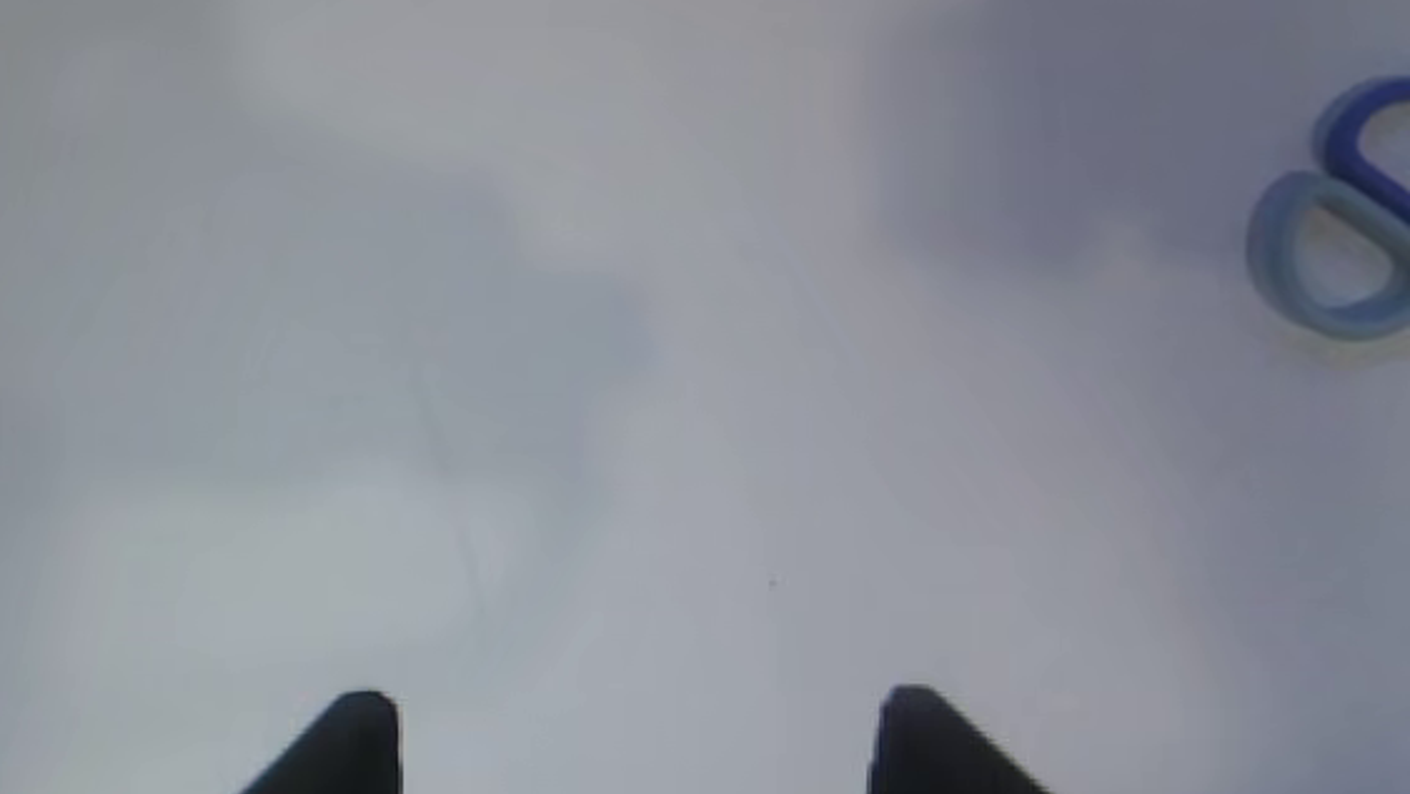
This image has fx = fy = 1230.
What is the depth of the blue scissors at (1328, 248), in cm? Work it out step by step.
Real span ≈ 4.5 cm
Edge pixels: (1328, 108), (1328, 336)
Span in pixels = 336 − 108 = 228 px
Distance = focal length × real span ÷ span in pixels = 1230 × 4.5 ÷ 228 = 24.3 cm
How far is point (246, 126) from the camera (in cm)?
25.5
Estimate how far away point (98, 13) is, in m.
0.25
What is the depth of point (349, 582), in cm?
26.3
